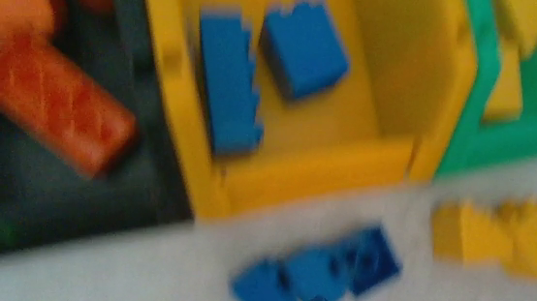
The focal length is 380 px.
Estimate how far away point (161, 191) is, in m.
0.154
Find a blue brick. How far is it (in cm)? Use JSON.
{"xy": [300, 44], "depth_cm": 18.1}
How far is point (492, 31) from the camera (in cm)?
15.3
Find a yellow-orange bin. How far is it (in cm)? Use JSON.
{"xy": [380, 129], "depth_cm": 22.3}
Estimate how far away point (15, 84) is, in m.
0.167
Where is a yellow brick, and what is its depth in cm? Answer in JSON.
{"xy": [530, 21], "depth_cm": 21.2}
